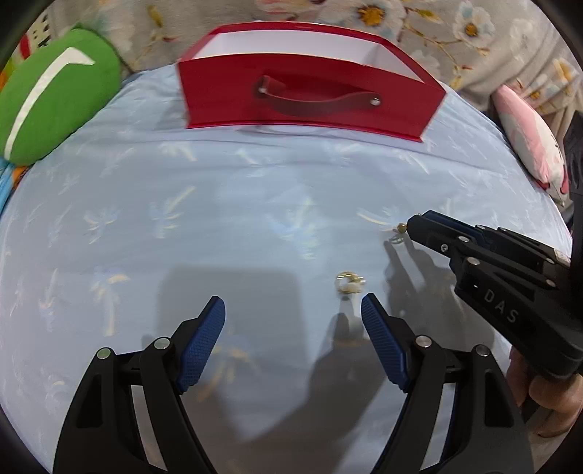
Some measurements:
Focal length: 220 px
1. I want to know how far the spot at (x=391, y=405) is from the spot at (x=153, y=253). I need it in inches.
7.7 inches
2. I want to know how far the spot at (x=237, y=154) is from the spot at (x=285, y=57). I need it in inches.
4.5 inches
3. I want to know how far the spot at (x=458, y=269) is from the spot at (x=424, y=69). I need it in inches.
12.2 inches
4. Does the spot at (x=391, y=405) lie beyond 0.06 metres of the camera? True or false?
true
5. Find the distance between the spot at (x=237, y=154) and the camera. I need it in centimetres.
20.6 centimetres
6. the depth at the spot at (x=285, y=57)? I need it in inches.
6.7 inches
